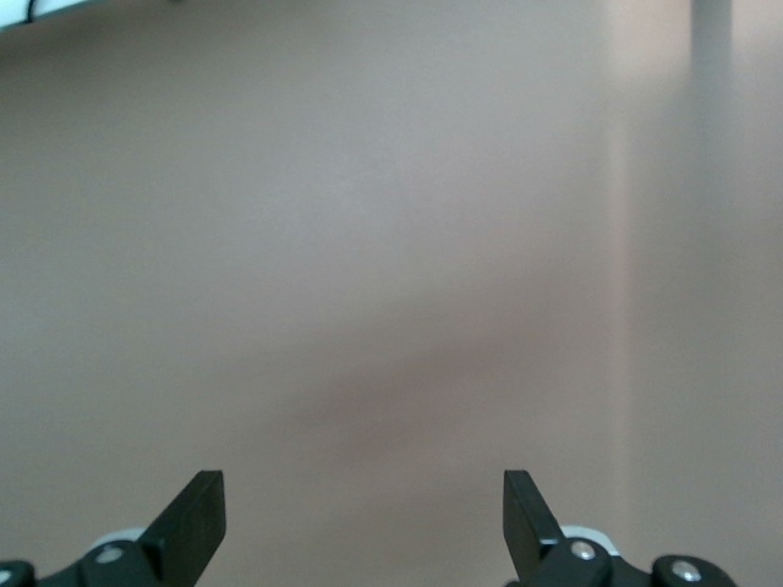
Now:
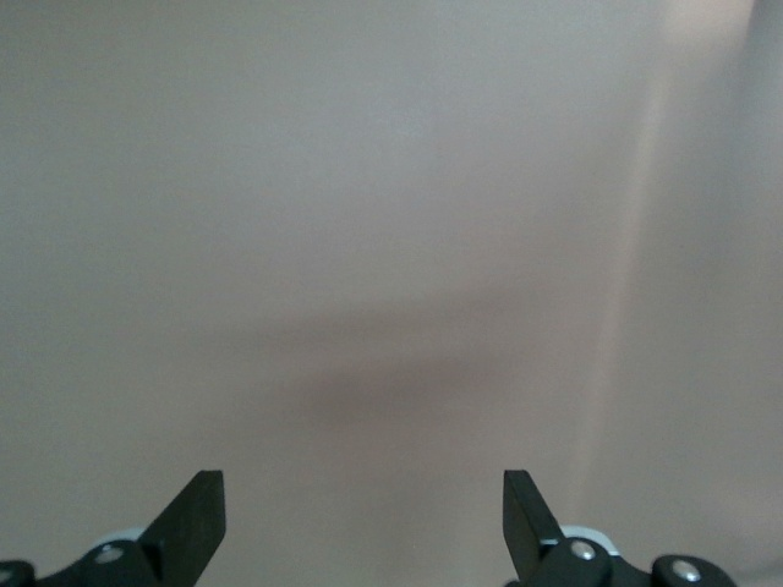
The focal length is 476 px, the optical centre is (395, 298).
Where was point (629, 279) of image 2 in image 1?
[626, 318]
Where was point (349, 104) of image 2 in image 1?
[313, 209]
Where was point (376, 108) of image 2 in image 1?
[339, 207]
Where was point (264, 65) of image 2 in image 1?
[225, 189]
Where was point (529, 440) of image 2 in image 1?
[559, 496]
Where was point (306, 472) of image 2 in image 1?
[343, 571]
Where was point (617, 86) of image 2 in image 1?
[571, 135]
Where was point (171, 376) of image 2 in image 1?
hidden
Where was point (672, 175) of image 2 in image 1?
[646, 208]
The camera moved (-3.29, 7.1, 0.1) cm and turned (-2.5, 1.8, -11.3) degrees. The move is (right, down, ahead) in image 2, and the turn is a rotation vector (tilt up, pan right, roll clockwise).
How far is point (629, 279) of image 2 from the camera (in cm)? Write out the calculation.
In image 1: (626, 318)
Lens distortion: small
Corrected for the turn = (626, 318) rotated by (2.5, -1.8, 11.3) degrees = (601, 340)
Disparity in y = 340 - 279 = 61 px
Pixels from centre = 340 - 298 = 42 px
Depth = (focal length · move down - pixels from centre · move ahead) / disparity = (476 · 7.1 - 42 · 0.1) / 61 = (3379.6 - 4.2) / 61 = 3375.4 / 61 = 55.3 cm
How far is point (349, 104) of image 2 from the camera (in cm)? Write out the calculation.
In image 1: (313, 209)
Lens distortion: small
Corrected for the turn = (313, 209) rotated by (2.5, -1.8, 11.3) degrees = (318, 171)
Disparity in y = 171 - 104 = 67 px
Pixels from centre = 171 - 298 = -127 px
Depth = (focal length · move down - pixels from centre · move ahead) / disparity = (476 · 7.1 - (-127) · 0.1) / 67 = (3379.6 - (-12.7)) / 67 = 3392.3 / 67 = 50.6 cm
